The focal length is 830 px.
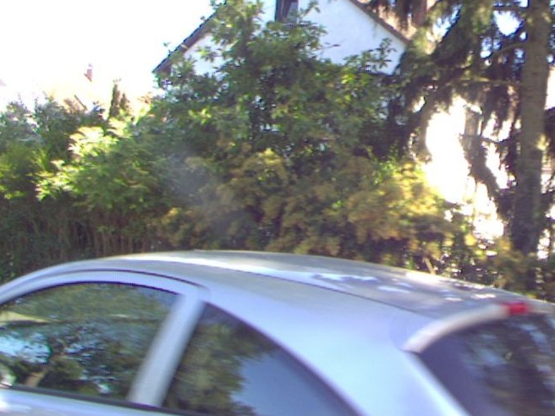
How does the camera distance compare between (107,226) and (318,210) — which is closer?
(318,210)

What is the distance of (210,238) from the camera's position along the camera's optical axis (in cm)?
1148

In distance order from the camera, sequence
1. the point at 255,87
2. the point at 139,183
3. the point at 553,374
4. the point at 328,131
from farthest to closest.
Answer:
the point at 255,87
the point at 139,183
the point at 328,131
the point at 553,374

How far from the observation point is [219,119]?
37.5 ft

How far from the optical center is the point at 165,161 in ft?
42.9

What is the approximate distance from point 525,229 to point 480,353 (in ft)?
30.7

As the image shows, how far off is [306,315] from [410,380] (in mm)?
393

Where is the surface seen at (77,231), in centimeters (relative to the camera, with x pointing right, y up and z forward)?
(-318, -40, 1410)

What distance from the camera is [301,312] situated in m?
2.47

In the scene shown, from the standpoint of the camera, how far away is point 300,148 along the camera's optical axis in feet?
39.5

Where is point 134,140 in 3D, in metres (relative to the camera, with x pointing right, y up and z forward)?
(-2.00, 0.89, 12.47)

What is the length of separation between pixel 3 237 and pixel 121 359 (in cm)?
1180

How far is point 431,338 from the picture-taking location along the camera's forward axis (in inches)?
88.6

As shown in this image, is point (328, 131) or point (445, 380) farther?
point (328, 131)

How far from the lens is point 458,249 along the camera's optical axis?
956 centimetres

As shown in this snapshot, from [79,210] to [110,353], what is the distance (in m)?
10.0

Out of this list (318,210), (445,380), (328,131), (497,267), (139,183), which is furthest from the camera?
(139,183)

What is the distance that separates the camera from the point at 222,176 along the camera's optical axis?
11609 mm

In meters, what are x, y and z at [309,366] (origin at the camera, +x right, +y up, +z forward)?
(0.09, -0.44, 2.37)

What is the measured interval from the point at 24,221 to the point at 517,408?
521 inches

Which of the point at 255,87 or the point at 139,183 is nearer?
the point at 139,183

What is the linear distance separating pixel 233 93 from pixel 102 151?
2.03m

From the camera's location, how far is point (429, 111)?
1094 centimetres
